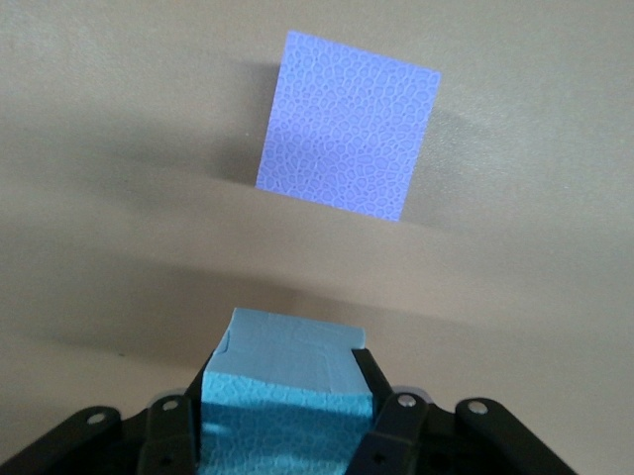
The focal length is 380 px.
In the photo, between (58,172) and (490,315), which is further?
(490,315)

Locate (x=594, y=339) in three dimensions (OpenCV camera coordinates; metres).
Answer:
(0.168, 0.062, 0.232)

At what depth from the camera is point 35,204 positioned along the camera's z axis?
20.2cm

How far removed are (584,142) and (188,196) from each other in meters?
0.22

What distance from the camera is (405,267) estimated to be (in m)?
0.22

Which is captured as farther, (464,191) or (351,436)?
(464,191)

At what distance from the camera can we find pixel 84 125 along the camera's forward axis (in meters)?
0.19

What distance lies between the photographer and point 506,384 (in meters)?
0.24

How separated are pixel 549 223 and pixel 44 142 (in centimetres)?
27.5

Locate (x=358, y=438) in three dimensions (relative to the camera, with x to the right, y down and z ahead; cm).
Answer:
(1.2, 6.1, 11.6)

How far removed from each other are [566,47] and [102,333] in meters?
0.30

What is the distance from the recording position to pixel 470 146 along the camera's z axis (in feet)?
0.67

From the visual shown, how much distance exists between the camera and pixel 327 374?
0.428ft

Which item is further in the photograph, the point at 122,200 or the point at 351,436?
the point at 122,200

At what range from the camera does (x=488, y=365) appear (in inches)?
9.16

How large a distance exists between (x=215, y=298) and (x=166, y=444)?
125 millimetres

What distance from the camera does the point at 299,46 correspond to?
0.445 ft

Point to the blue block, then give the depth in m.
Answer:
(286,380), 0.125 m
